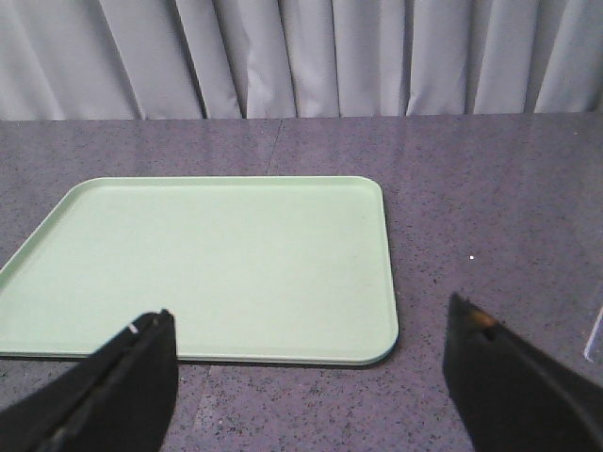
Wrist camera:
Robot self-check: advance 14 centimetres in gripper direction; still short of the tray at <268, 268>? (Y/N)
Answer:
Y.
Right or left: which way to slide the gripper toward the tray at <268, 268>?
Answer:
left
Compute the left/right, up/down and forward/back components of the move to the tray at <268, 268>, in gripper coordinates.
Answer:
Left by 3.3 centimetres / down by 13.3 centimetres / forward by 29.9 centimetres.
